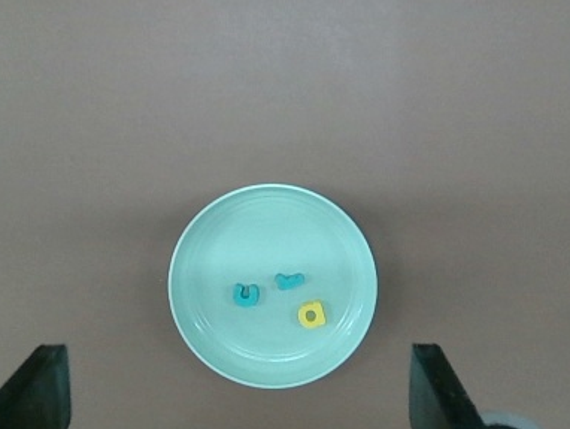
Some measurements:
Is the green plate @ [199, 235] positioned to the left or right of the gripper in this frame? Answer in a sentence. -> Aligning the TCP with the green plate @ [199, 235] requires a shift to the left.
If we only count the gripper's forward direction, how far is the green plate @ [199, 235] from the fingertips? In m, please. Answer in a sentence. -> Along where the gripper points, the separation between its tips and the green plate @ [199, 235] is 0.391 m.
